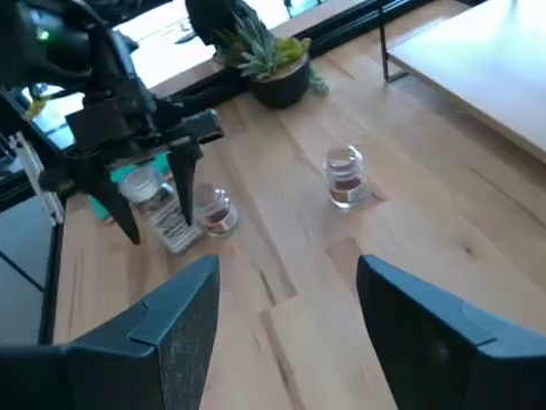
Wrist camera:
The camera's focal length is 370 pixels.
If I'm looking through this camera, how far away is the white-lidded jar near (170, 232)?
Approximately 16.3 inches
Depth check: which is nearer the camera, the spot at (315, 38) or the spot at (469, 224)?
The spot at (469, 224)
Which lies at a shorter distance from the camera: the spot at (24, 185) or the spot at (487, 240)?
The spot at (487, 240)
The spot at (423, 76) is how far from the camera?
Approximately 17.6 inches
How long would a straight line from the white-lidded jar near (170, 232) to the spot at (487, 240) be?
Approximately 12.6 inches
Depth-wise, the spot at (270, 57) or the spot at (537, 314): which comes first?
The spot at (537, 314)
Determine the distance from the spot at (423, 76) to the spot at (270, 57).
Approximately 8.0 inches
